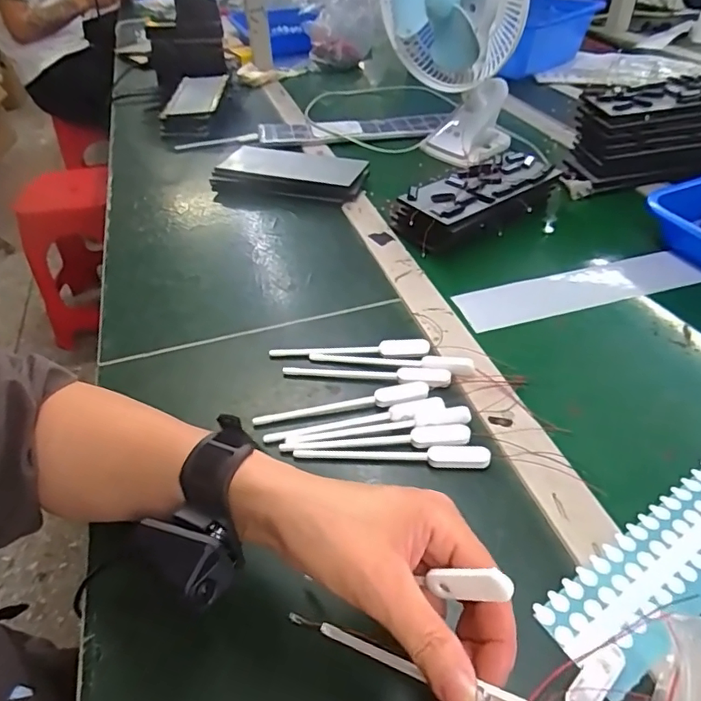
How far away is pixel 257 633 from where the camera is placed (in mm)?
310

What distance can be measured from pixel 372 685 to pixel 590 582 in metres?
0.15

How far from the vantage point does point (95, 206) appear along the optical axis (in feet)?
4.78

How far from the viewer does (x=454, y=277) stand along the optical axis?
570mm

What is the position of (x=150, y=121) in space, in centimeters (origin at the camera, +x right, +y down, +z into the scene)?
(-34.5, -39.5, 90.0)

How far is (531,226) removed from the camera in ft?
1.95

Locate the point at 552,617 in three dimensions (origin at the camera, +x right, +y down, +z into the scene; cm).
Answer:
(12.0, 15.8, 30.9)

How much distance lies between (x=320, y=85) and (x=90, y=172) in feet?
2.61

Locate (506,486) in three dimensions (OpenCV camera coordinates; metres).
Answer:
(0.112, 0.098, 0.376)

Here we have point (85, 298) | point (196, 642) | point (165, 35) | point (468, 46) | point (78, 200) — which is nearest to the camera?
point (196, 642)

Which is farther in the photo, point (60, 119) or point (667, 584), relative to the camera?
point (60, 119)

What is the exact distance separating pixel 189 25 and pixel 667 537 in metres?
1.13

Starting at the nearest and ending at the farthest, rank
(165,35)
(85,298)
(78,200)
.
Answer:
(165,35), (78,200), (85,298)

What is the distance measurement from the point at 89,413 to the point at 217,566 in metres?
0.15

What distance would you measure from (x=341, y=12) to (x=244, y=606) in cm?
121.2

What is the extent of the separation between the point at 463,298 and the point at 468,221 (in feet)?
0.30

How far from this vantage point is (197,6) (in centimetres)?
104.4

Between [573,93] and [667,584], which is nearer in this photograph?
[667,584]

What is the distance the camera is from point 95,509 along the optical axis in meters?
0.33

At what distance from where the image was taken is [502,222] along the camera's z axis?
60.1 centimetres

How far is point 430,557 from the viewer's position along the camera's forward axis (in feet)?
0.84

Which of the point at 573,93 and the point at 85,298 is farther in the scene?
the point at 85,298

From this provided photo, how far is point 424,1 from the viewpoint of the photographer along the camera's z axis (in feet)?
2.19
